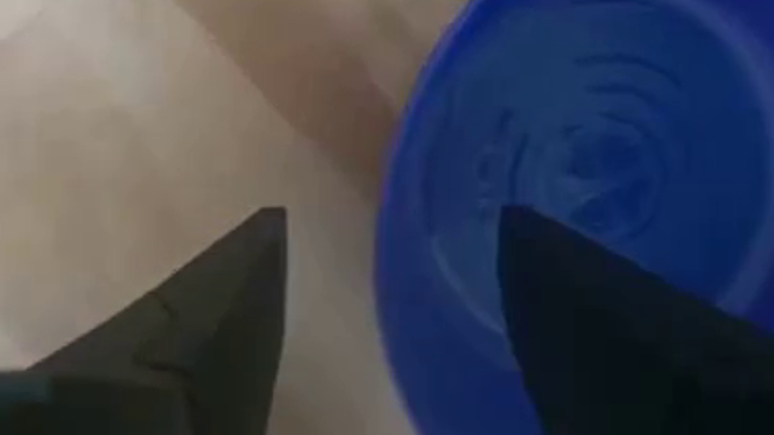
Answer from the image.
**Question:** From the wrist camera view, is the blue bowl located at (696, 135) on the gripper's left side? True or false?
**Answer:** False

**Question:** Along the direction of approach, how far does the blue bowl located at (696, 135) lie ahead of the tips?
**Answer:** Approximately 42 mm

